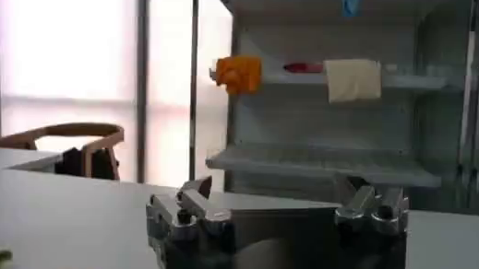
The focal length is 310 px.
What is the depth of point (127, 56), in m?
1.994
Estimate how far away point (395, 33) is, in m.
1.453
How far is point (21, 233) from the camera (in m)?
0.470
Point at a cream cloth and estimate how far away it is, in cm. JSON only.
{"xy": [353, 75], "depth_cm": 113.0}
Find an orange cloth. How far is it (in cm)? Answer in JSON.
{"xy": [240, 68], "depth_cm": 119.1}
